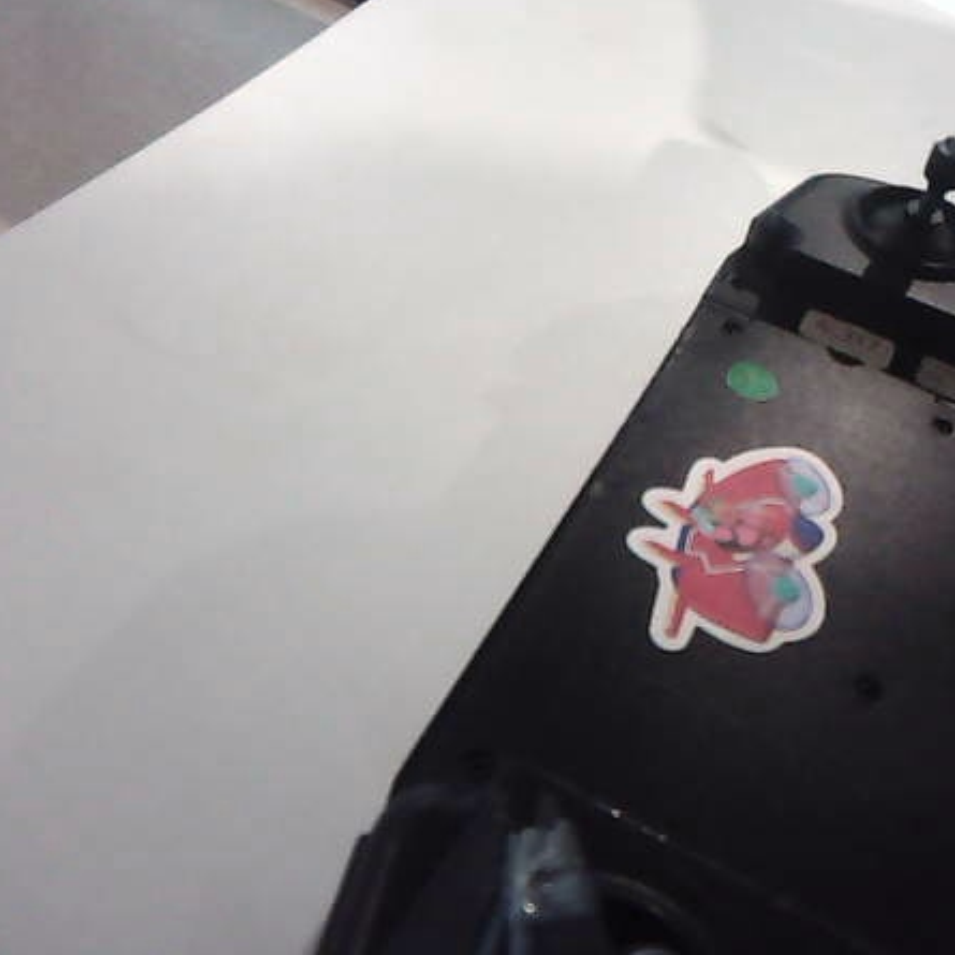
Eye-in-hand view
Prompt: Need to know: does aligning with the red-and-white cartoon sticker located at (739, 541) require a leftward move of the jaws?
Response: no

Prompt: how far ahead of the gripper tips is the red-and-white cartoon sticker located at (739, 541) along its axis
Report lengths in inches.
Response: 2.7

